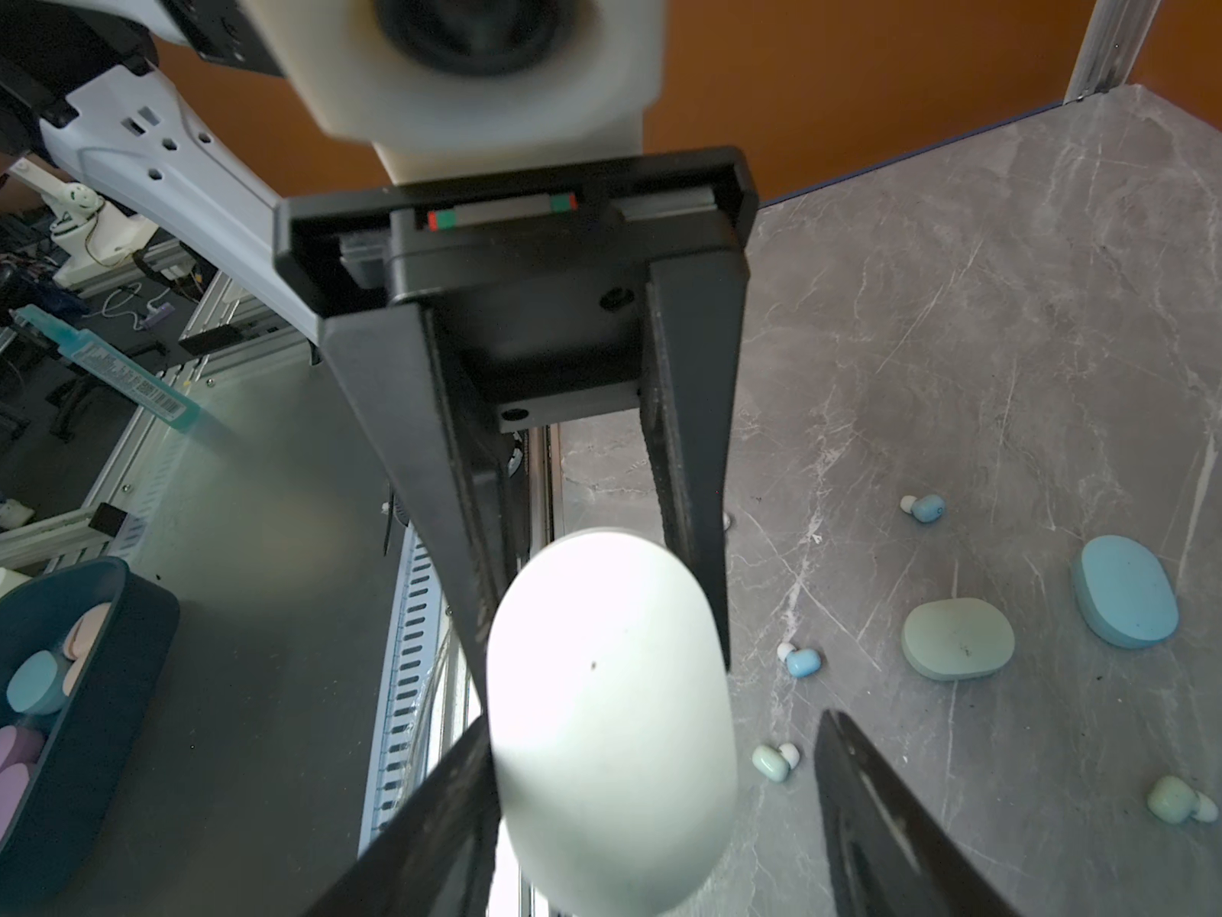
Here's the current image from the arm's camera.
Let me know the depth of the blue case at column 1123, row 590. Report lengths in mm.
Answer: 296 millimetres
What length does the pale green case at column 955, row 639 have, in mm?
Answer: 63 millimetres
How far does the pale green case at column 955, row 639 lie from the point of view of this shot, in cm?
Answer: 30.1 centimetres
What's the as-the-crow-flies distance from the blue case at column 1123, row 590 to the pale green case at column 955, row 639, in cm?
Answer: 9.9 centimetres
